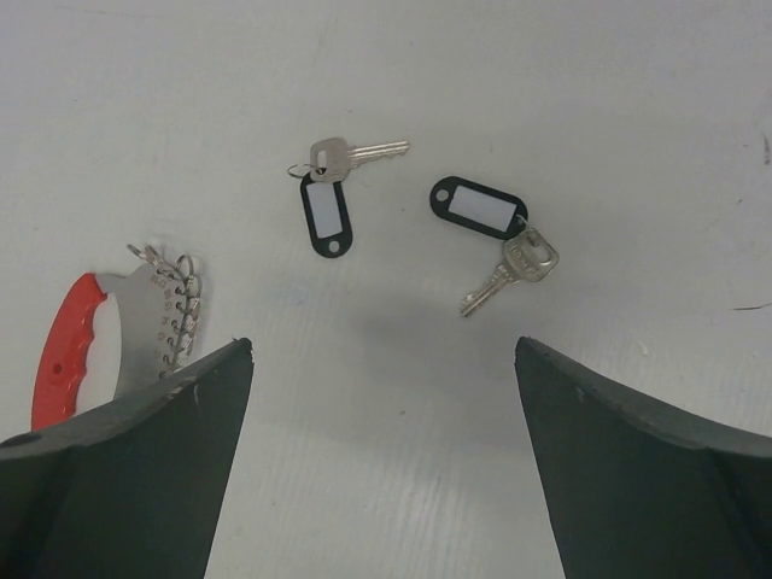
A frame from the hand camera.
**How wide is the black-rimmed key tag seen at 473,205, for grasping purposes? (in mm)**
Just about 21 mm.

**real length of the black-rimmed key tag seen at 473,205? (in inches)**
About 2 in, I think.

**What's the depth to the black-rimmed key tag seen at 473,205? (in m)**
Somewhere near 0.23 m.

